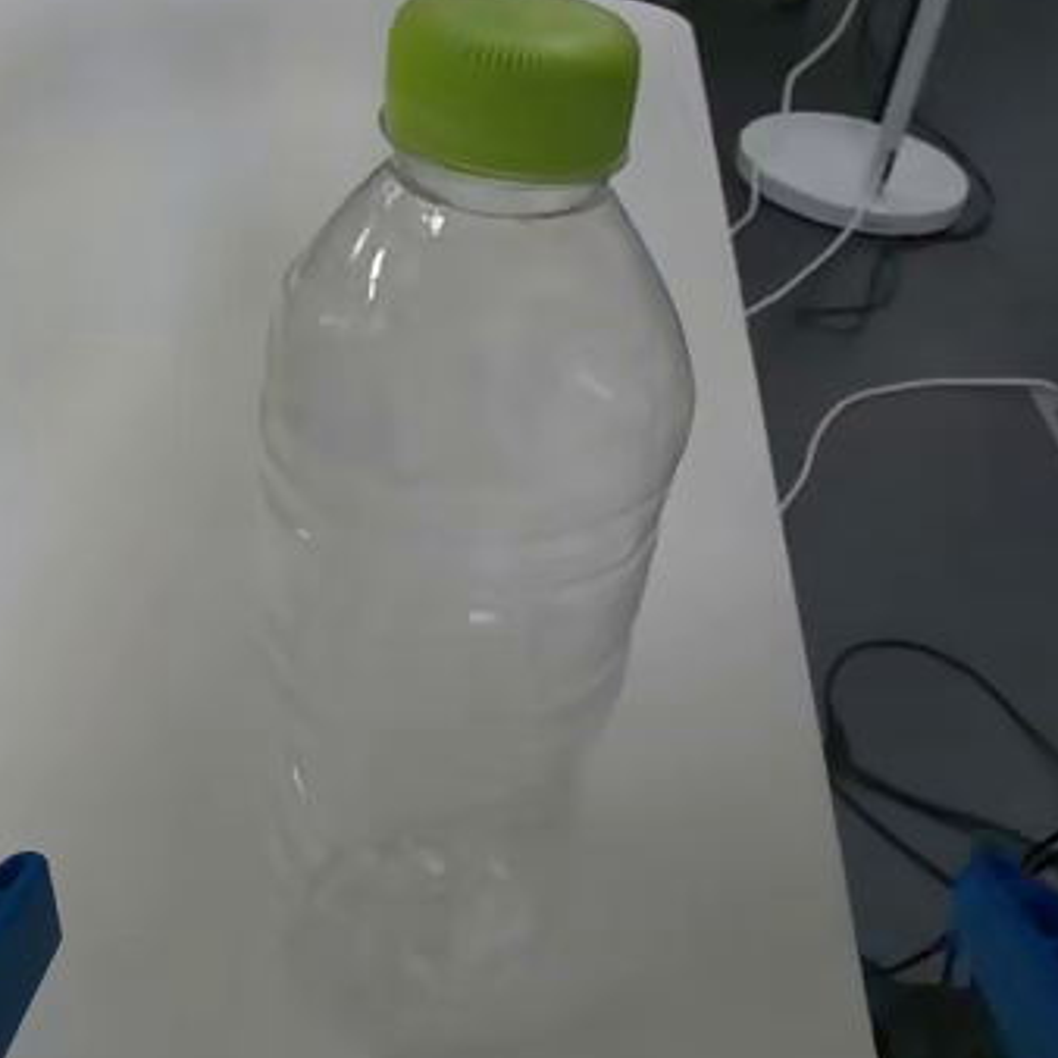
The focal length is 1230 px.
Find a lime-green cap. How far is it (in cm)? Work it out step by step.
Position in the image: (514, 82)
Edge pixels: (390, 63), (634, 103)
Size in the image = √((634 − 390)² + (103 − 63)²) = 247 px
True size ≈ 3.0 cm
Distance from the camera = focal length × true size ÷ size in the image = 1230 × 3.0 ÷ 247 = 14.9 cm
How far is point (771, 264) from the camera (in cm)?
211.1
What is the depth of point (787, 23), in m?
3.095
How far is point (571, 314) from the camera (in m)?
0.159
